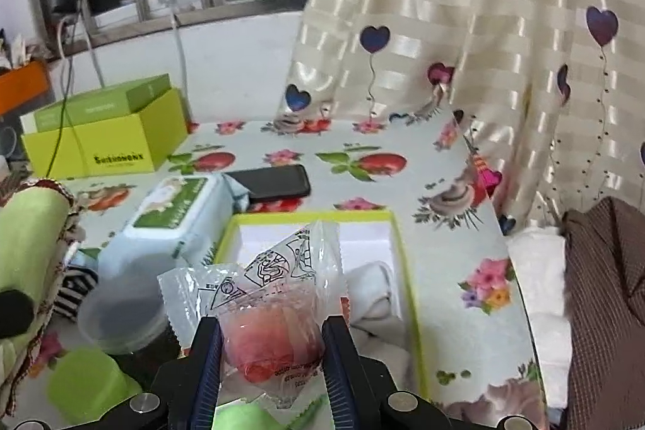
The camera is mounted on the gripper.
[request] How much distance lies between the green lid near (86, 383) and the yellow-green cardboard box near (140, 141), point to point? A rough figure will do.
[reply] I'd say 42 cm.
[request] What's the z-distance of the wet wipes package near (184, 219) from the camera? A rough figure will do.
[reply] The wet wipes package near (184, 219) sits about 33 cm away.
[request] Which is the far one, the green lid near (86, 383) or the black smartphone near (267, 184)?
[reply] That's the black smartphone.
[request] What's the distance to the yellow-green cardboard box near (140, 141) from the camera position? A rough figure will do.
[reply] About 55 cm.
